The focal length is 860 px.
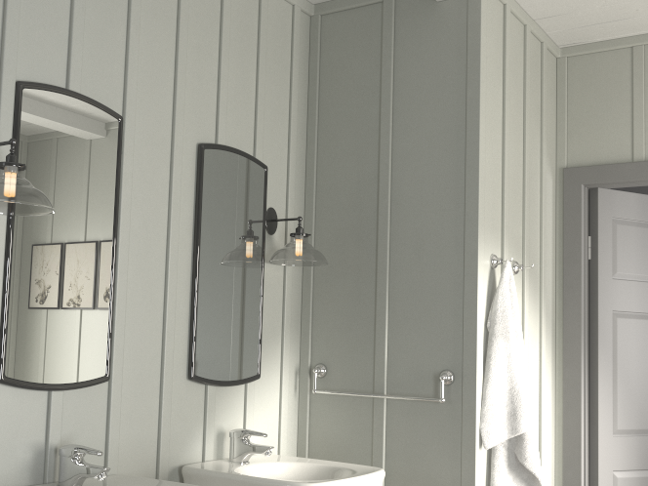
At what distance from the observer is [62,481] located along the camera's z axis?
2345mm

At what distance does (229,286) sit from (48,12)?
1.17 m

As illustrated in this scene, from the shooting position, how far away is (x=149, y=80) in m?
2.84

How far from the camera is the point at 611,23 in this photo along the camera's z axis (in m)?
3.94

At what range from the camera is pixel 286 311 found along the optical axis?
3480 mm

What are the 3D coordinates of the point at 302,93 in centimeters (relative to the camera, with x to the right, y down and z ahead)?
(-9, -63, 367)

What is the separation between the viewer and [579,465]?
3955 mm

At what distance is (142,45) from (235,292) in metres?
0.95

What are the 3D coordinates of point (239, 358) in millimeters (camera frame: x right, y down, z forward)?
(-315, 430, 3183)

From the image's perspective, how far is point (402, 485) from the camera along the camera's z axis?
3294 millimetres

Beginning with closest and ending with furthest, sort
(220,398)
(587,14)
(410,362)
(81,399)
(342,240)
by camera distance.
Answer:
(81,399) → (220,398) → (410,362) → (342,240) → (587,14)

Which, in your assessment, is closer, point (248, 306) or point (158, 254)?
point (158, 254)

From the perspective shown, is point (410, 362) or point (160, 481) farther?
point (410, 362)

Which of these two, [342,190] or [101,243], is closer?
[101,243]

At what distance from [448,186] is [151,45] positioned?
124 cm

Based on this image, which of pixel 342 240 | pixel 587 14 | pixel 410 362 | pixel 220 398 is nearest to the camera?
pixel 220 398

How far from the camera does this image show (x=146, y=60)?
2.83 metres

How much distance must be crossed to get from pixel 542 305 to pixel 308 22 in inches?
63.1

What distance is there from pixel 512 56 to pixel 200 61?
1.38 m

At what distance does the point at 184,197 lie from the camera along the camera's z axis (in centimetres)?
297

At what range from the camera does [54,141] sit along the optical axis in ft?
8.02

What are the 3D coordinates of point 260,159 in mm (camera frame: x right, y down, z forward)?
(-250, -325, 3360)

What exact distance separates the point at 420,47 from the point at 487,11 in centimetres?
29
